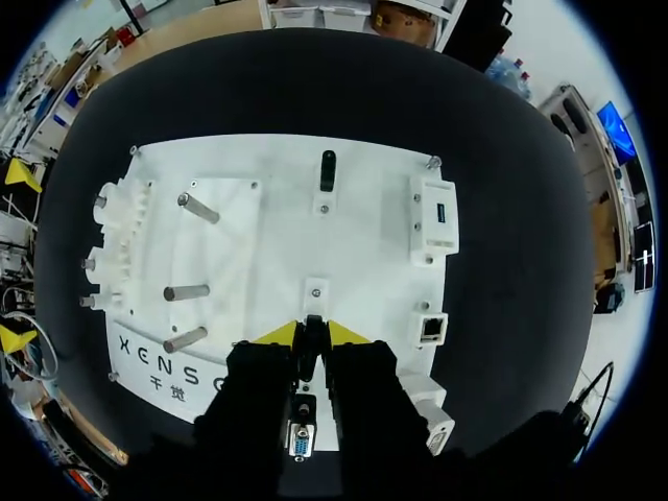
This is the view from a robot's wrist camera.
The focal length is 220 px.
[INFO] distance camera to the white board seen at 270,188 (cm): 14.9
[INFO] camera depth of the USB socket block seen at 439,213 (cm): 12.8
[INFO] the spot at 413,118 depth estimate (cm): 16.9
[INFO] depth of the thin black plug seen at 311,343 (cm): 10.0
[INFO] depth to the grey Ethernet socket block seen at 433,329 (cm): 12.2
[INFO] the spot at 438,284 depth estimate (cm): 14.1
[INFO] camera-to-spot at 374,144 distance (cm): 15.7
